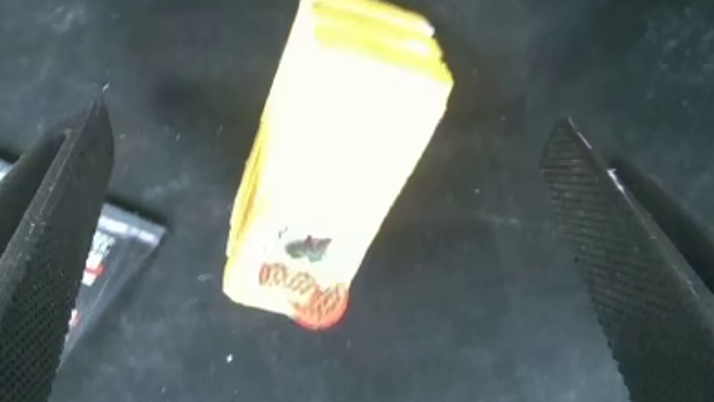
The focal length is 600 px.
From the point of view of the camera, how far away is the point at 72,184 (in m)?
0.097

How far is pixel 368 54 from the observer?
0.325ft

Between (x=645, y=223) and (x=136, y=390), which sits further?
(x=136, y=390)

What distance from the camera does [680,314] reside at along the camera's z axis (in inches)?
3.58

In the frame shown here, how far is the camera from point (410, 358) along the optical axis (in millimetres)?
198

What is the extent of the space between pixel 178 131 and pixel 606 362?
0.502ft

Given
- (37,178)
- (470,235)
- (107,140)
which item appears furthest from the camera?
(470,235)

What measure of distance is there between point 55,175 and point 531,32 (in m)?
0.099

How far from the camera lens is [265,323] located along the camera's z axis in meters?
0.184

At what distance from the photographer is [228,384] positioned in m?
0.202

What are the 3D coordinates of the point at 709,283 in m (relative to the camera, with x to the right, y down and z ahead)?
(0.052, 0.012, 0.096)

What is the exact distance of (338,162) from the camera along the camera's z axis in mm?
107

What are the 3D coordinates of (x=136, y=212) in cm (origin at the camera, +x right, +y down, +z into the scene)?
(-5.9, 0.3, 15.3)

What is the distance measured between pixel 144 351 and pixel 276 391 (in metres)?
0.047

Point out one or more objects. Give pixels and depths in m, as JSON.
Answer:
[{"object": "carton", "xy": [334, 158], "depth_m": 0.107}]

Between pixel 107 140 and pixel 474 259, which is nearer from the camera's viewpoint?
pixel 107 140

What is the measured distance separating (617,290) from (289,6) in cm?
8.1

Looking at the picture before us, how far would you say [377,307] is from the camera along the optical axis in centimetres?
18.2
